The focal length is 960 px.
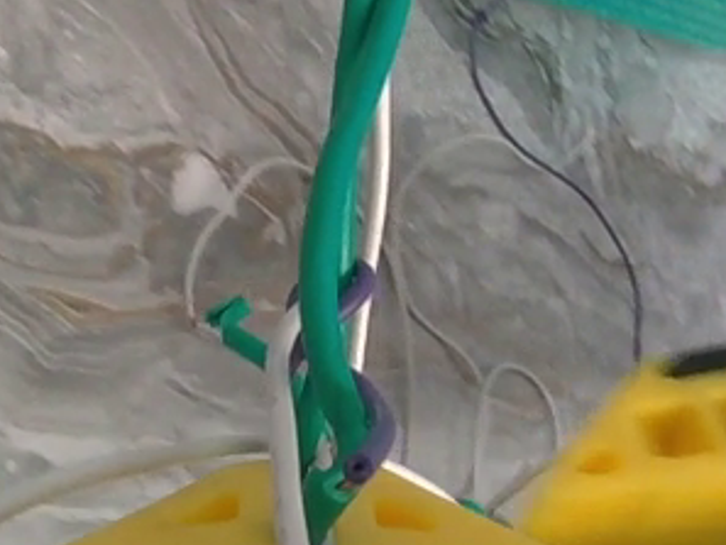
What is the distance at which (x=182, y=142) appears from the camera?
258 millimetres

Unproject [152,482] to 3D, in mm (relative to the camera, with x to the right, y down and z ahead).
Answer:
(-50, 50, 231)

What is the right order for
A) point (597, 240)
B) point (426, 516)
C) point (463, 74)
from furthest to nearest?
point (597, 240)
point (463, 74)
point (426, 516)

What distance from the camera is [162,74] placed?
25.8cm

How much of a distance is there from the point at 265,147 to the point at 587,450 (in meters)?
0.149

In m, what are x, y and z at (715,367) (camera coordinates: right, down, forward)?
(0.060, 0.016, 0.171)

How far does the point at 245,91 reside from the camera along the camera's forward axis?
278mm

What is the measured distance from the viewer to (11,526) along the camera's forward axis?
0.206 meters

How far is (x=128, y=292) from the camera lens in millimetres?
236

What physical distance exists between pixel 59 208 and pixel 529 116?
0.217 meters

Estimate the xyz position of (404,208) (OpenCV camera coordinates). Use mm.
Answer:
(13, -21, 318)

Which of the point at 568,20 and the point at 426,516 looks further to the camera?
the point at 568,20

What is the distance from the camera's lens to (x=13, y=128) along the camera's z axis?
0.222 meters

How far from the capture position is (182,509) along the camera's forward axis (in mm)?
83

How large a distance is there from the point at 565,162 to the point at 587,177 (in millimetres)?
16

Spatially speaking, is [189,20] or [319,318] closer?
[319,318]

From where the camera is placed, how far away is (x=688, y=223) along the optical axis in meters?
0.463

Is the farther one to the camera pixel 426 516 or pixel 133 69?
pixel 133 69

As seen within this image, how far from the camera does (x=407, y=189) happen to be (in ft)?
1.055

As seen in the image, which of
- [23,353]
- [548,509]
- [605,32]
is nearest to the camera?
[548,509]

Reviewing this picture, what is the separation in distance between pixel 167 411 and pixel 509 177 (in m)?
0.179

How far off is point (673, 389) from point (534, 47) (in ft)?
0.845

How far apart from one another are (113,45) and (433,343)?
0.453 ft
